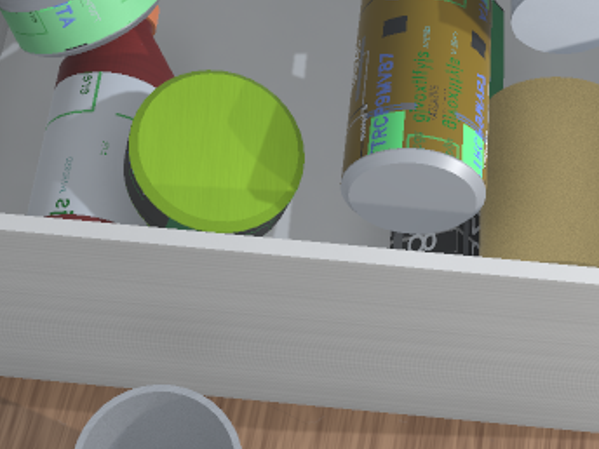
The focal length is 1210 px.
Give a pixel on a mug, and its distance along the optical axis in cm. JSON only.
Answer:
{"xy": [558, 176], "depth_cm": 56.1}

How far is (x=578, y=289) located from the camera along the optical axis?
1.507ft

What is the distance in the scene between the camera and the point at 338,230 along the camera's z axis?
2.126 ft

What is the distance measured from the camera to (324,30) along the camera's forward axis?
708 mm

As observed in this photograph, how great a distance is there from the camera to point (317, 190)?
659mm

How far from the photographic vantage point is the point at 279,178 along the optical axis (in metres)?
0.57

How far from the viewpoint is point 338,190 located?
0.66 meters

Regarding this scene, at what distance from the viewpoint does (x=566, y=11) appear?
0.55 meters

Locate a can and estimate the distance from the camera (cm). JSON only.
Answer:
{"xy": [420, 100], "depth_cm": 53.8}

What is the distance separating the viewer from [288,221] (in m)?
0.65
